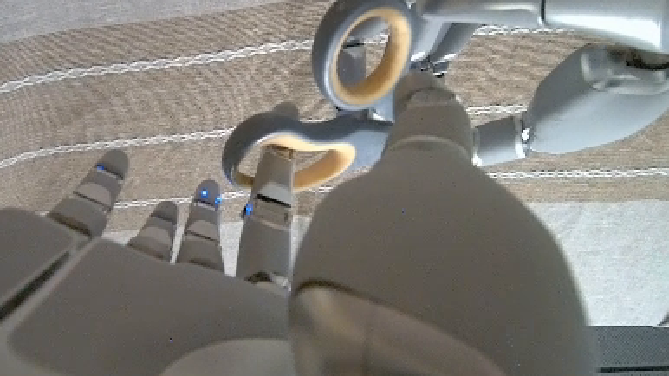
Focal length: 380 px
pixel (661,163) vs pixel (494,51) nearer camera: pixel (494,51)
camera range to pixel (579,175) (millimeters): 708
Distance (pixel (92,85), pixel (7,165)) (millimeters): 197
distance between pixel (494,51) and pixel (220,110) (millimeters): 390
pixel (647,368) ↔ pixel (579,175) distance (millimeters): 1402
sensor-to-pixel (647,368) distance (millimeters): 1705
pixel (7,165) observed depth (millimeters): 518
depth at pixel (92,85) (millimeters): 488
